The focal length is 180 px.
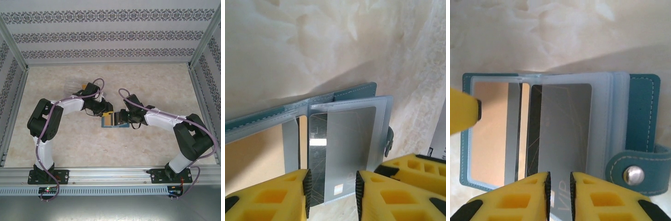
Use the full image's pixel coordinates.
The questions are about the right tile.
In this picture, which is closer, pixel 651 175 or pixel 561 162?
pixel 651 175

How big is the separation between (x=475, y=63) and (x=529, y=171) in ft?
0.364

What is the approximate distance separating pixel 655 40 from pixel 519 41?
10.0 cm

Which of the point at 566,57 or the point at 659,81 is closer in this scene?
the point at 659,81

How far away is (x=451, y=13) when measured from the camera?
17.7 centimetres

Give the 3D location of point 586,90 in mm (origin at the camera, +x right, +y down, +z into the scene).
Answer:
(14, -11, 102)

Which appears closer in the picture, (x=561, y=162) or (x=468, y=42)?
(x=561, y=162)

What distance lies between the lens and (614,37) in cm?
12.0

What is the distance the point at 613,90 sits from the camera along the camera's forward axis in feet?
0.309

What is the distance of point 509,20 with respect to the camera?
152 mm

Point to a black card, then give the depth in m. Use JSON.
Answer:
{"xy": [534, 133], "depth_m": 0.131}

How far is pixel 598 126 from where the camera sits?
0.319 ft

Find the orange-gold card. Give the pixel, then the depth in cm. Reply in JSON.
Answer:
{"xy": [490, 138], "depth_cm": 15.0}

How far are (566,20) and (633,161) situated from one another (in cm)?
10.7

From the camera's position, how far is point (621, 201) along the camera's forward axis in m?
0.064

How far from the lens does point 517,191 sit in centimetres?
7.0

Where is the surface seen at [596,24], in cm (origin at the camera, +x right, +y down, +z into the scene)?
(2.5, -5.9, 12.5)

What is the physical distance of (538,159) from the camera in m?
0.128

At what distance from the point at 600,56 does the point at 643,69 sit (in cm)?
2.9

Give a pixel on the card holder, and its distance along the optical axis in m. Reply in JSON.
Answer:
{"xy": [640, 119], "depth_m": 0.110}

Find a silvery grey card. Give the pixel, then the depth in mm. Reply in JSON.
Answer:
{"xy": [566, 133], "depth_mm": 111}
